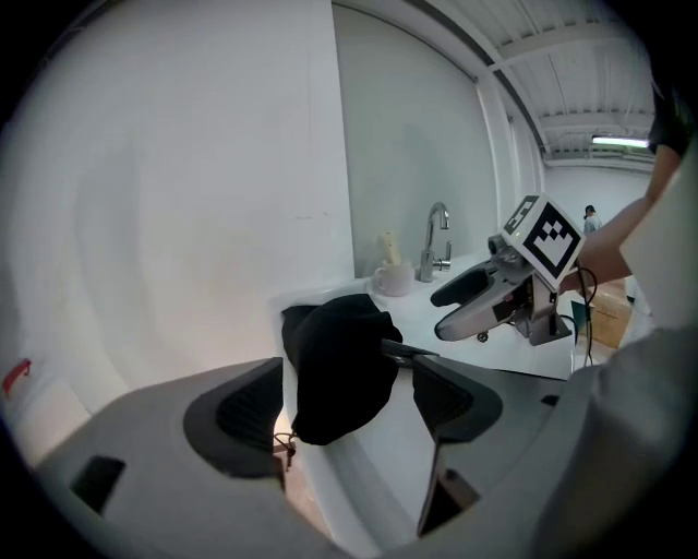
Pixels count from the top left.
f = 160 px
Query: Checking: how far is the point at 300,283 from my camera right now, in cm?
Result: around 42.2 cm
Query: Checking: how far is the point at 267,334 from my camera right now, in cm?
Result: around 41.3 cm
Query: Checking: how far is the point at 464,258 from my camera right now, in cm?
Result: around 78.7 cm
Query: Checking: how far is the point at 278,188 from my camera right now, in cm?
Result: around 34.6 cm
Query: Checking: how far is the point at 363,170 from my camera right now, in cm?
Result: around 55.0 cm
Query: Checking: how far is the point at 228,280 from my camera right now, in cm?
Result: around 34.6 cm
